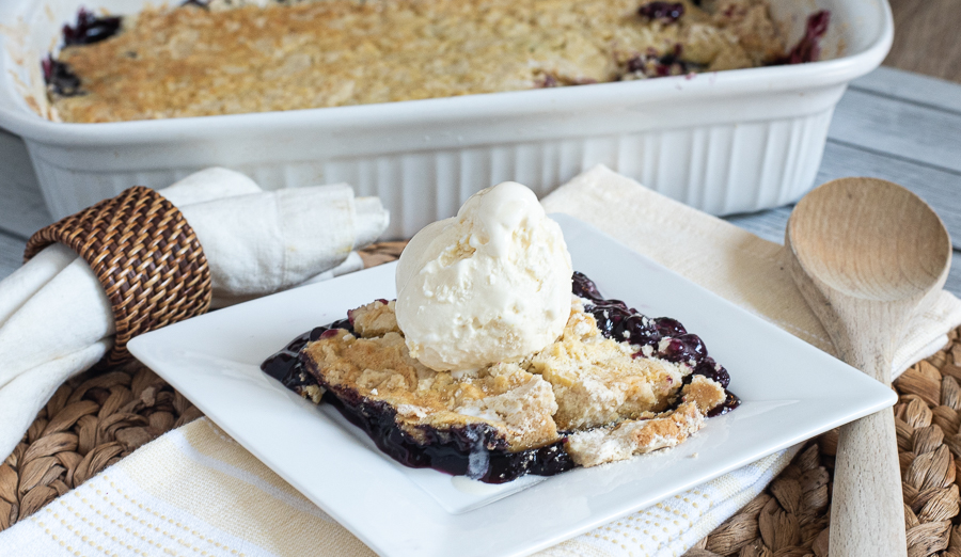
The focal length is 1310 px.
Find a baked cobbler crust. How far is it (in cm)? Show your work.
Position in the image: (522, 392)
Opposite edges: (304, 363), (718, 404)
Span in pixels = √((718 − 304)² + (404 − 363)²) = 416 px
Actual span ≈ 12.0 cm
Distance = focal length × actual span / span in pixels = 1310 × 12.0 / 416 = 37.8 cm
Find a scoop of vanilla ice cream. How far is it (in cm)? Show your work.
Position in the image: (484, 282)
Opposite edges: (418, 359), (546, 216)
Span in pixels = √((546 − 418)² + (359 − 216)²) = 192 px
Actual span ≈ 5.5 cm
Distance = focal length × actual span / span in pixels = 1310 × 5.5 / 192 = 37.5 cm
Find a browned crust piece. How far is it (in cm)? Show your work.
Position in the image: (646, 429)
Opposite edges: (573, 459), (723, 397)
Span in pixels = √((723 − 573)² + (459 − 397)²) = 162 px
Actual span ≈ 4.5 cm
Distance = focal length × actual span / span in pixels = 1310 × 4.5 / 162 = 36.4 cm
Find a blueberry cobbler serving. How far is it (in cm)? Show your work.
Position in the image: (505, 355)
Opposite edges: (268, 359), (726, 381)
Span in pixels = √((726 − 268)² + (381 − 359)²) = 459 px
Actual span ≈ 13.3 cm
Distance = focal length × actual span / span in pixels = 1310 × 13.3 / 459 = 38.0 cm
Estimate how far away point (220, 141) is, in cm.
51.2
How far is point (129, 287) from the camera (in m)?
0.434
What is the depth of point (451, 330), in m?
0.375
